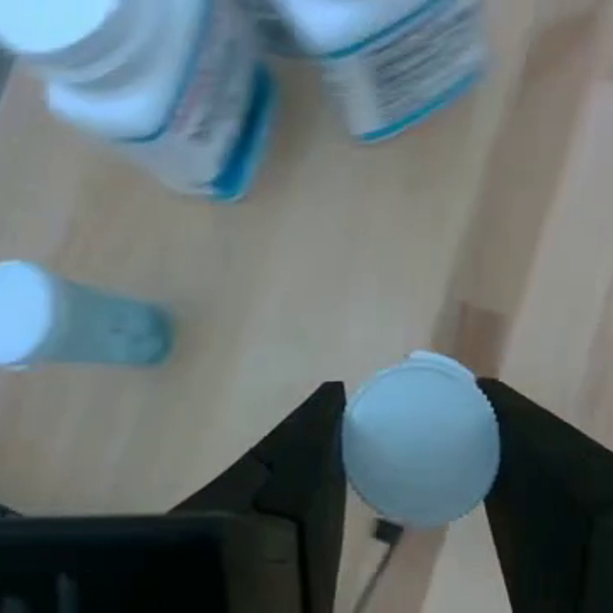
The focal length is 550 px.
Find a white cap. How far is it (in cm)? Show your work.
Location: (370, 458)
Opposite edges: (380, 370), (460, 516)
Apparent size = √((460 − 380)² + (516 − 370)²) = 166 px
True size ≈ 2.5 cm
Depth = focal length × true size ÷ apparent size = 550 × 2.5 ÷ 166 = 8.3 cm
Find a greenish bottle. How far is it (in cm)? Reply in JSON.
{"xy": [65, 320], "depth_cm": 14.2}
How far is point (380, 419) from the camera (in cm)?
8.7
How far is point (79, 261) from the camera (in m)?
0.203
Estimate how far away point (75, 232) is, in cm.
20.5
